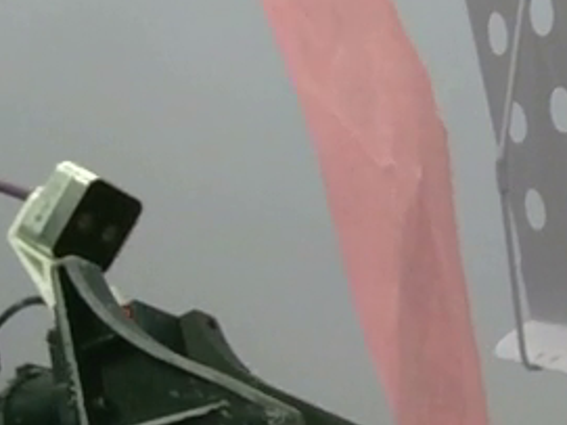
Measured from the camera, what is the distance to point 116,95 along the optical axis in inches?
28.38

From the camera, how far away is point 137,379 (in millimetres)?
365

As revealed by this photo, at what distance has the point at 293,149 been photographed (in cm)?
72.9

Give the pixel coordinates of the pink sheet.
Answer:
[365, 116]

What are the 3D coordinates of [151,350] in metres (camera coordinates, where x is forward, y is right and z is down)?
(0.365, -0.050, 0.054)

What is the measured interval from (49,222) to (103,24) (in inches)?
12.75

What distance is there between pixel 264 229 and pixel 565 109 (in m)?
0.38

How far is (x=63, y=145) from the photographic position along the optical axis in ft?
2.37

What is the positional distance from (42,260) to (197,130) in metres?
0.31

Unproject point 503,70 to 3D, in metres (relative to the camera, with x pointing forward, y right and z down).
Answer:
(0.430, 0.106, -0.068)

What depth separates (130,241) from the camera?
727 mm

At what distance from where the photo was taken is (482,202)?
0.74m

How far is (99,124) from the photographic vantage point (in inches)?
28.42

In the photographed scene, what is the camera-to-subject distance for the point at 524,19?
403mm
